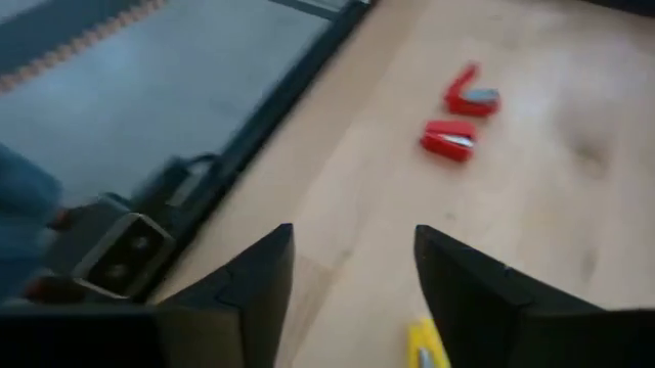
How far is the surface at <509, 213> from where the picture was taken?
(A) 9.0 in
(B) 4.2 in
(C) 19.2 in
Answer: A
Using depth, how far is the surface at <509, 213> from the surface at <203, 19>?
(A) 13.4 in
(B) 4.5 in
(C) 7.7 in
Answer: A
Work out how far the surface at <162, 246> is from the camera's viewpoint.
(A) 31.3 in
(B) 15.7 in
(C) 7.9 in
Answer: C
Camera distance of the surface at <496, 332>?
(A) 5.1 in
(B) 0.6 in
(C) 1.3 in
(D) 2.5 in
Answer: D
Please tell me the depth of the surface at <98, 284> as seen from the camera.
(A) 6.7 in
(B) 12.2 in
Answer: A
